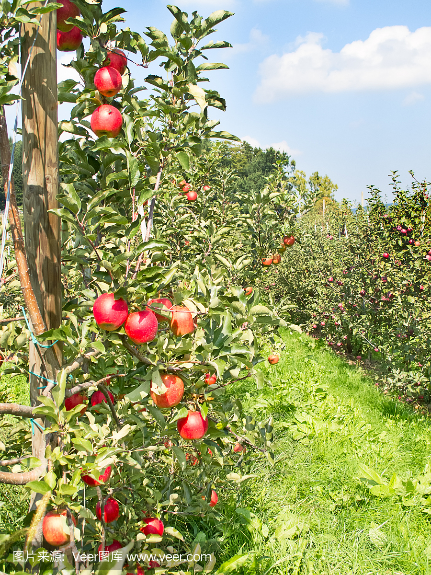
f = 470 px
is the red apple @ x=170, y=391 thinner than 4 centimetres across Nope.
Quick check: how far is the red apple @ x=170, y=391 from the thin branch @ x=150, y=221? I get 48.8 centimetres.
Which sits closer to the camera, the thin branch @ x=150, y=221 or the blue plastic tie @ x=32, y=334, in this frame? That would be the blue plastic tie.
